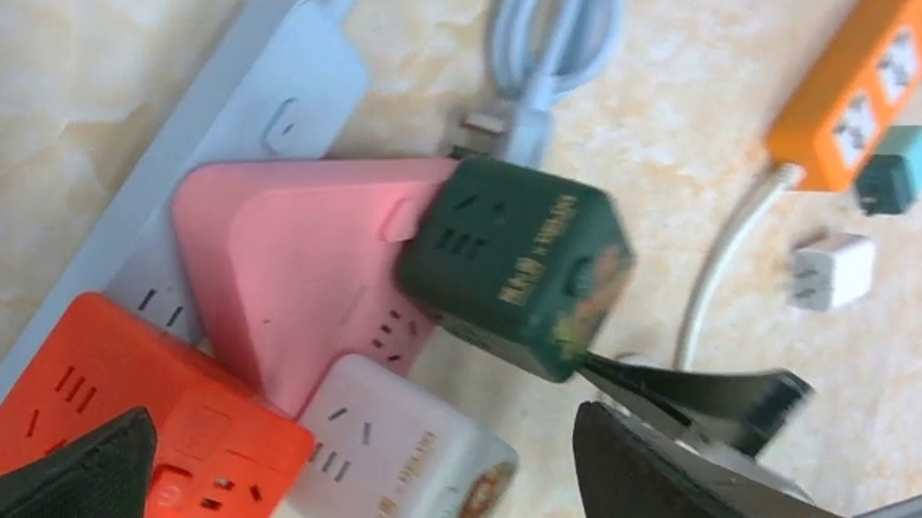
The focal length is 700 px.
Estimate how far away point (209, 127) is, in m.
0.211
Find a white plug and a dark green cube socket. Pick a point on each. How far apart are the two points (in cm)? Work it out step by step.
White plug: pixel (406, 475), depth ≈ 20.9 cm
Dark green cube socket: pixel (515, 261), depth ≈ 22.0 cm
Gap in the image plane ≈ 7.4 cm
Depth gap = 22.0 - 20.9 = 1.1 cm
Total distance = √(gap in the image plane² + depth gap²) = √(7.4² + 1.1²) = 7.5 cm
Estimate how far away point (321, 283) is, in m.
0.224
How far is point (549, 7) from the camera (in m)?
0.295
